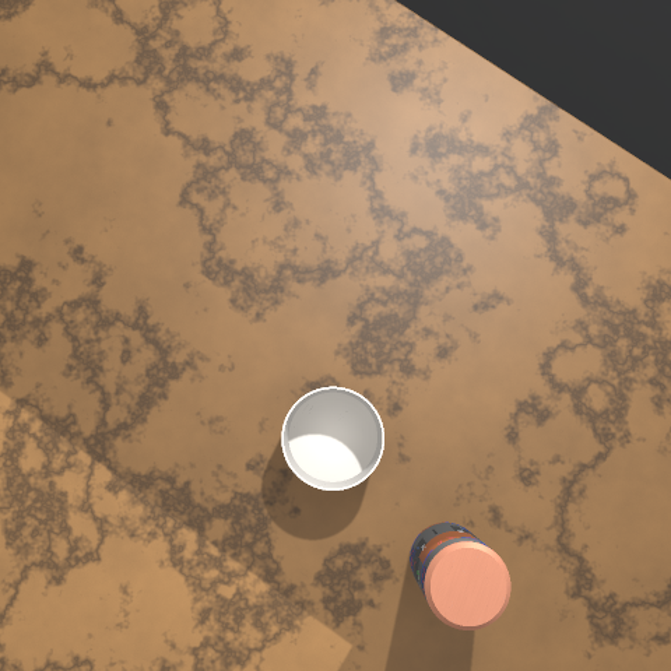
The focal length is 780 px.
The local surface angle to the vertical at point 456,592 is 90 degrees.
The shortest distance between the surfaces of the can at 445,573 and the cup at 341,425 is 0.074 m.
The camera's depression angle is 84 degrees.
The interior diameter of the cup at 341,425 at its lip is 0.084 m.
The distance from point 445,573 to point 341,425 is 0.179 m.
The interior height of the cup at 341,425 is 0.061 m.
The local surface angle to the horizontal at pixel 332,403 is 0 degrees.
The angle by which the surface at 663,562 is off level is 0 degrees.
